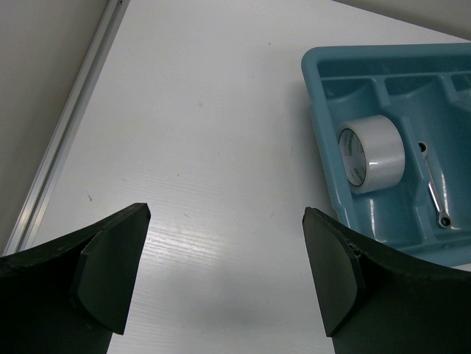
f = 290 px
The Euclidean distance from the gripper fingertips to the tape roll is 26.7 cm.
